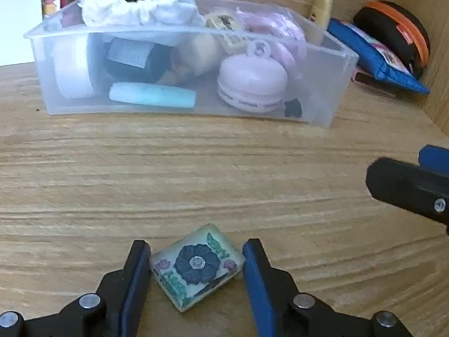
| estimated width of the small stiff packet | 3.5 centimetres |
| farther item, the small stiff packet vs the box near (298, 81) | the box |
